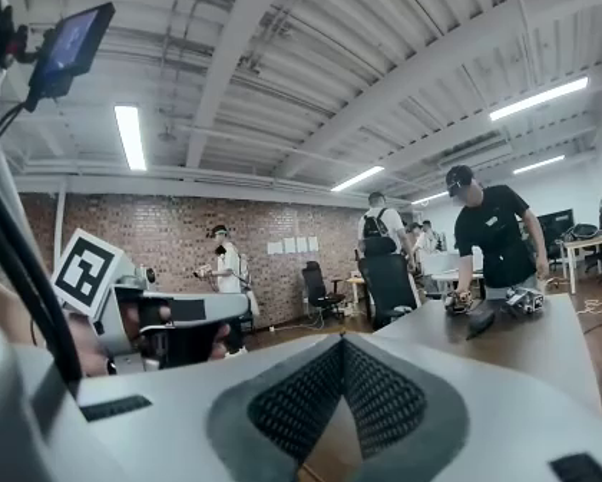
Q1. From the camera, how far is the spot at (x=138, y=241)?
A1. approximately 3.02 meters

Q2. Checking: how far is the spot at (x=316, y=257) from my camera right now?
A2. approximately 4.65 meters

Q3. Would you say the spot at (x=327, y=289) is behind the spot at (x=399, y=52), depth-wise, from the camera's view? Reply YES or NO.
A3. YES

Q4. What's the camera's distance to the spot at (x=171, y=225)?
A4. approximately 3.31 meters

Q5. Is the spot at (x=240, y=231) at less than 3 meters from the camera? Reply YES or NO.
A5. NO

